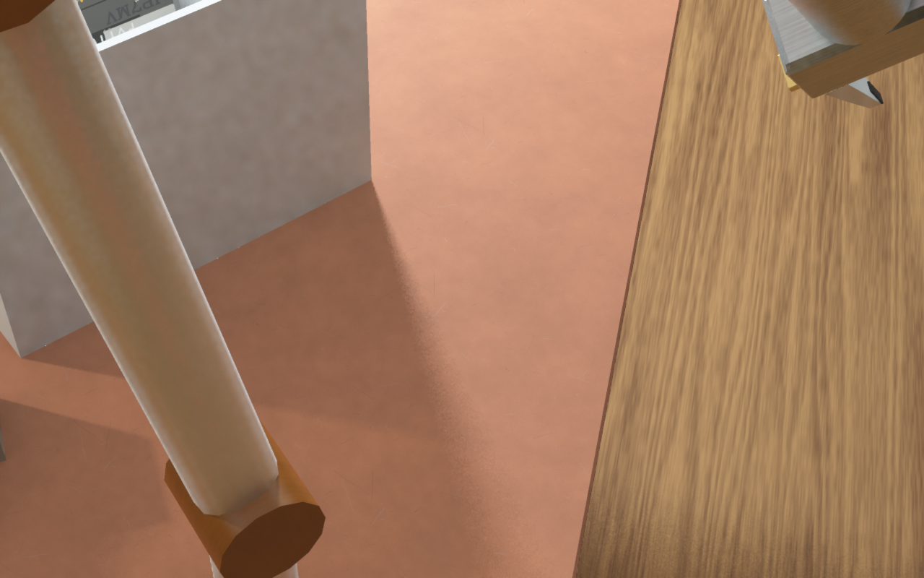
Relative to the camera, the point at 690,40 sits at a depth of 2422 mm.
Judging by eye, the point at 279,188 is 1061 mm from the camera.
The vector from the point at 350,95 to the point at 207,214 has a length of 136 mm.
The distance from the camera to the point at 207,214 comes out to 1028 mm.
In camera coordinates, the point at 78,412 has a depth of 965 mm.
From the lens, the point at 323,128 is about 1052 mm away.
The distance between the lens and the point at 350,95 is 1048 mm.
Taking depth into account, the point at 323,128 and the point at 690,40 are 1485 mm apart.
